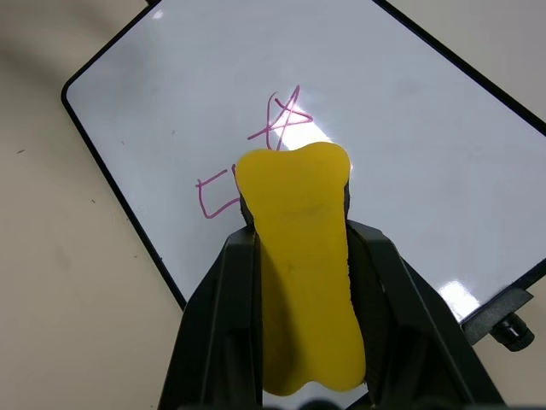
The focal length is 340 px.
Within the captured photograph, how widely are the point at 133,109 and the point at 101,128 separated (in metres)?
0.026

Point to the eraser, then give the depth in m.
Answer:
(303,256), 0.085 m

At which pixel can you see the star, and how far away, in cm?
(281, 120), 18.8 cm

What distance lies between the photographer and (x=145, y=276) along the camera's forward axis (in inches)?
7.59

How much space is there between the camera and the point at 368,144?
0.172 metres

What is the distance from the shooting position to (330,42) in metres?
0.190

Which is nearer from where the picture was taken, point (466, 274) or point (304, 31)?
point (466, 274)

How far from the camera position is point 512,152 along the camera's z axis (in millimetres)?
155

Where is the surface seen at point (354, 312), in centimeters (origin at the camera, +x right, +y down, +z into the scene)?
(2.1, 2.7, 8.3)

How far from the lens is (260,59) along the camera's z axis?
199 millimetres

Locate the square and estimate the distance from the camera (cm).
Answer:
(217,195), 18.9 cm

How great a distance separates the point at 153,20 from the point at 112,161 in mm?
99

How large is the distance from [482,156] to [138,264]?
0.621 feet

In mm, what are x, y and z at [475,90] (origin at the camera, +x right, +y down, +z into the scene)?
(101, -56, 163)

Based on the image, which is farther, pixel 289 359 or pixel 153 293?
pixel 153 293

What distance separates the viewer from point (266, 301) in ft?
0.275

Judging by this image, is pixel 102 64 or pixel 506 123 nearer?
pixel 506 123

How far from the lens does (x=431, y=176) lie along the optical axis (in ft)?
0.530

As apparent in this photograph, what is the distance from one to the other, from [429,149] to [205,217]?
0.400ft

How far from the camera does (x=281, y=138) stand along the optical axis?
0.185 meters
